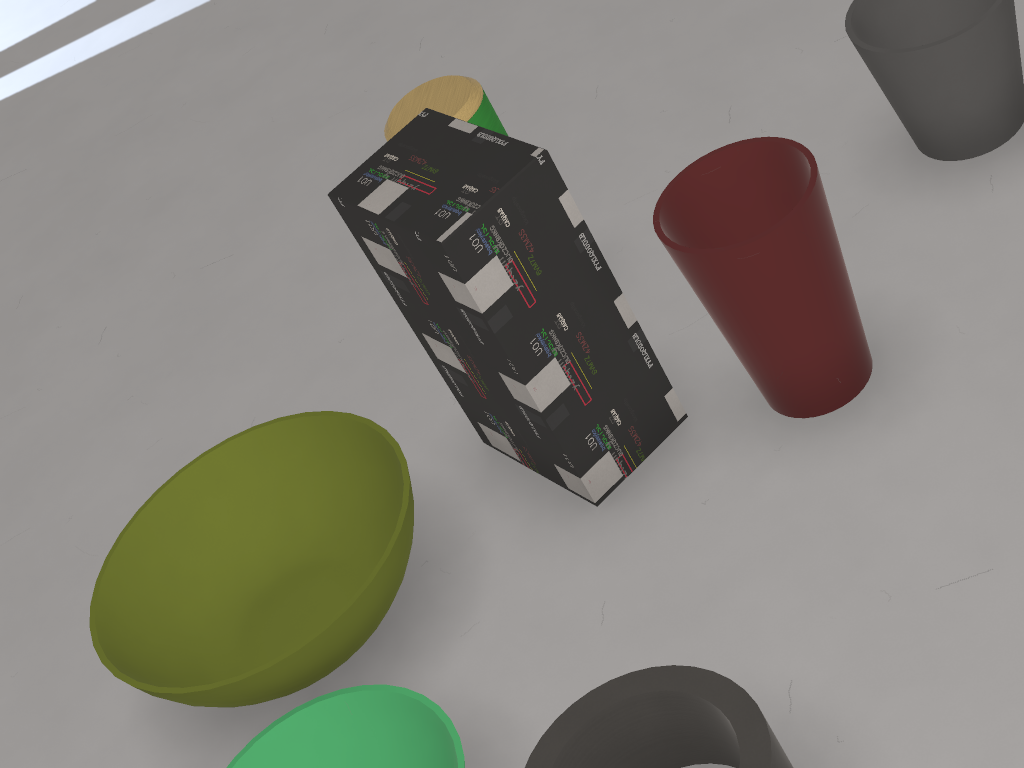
The real-world length of the cup near 771,273 comes to approximately 12.6 cm.
Edge to edge, the cup near 771,273 spans 6.3 cm.
The estimated length of the box is 18.9 cm.
Of the bowl near 258,563 and the box, the one nearer the lens is the box.
The distance between the camera and the cup near 771,273 comes out to 79.6 cm.
From the image, the width of the bowl near 258,563 is estimated at 16.0 cm.
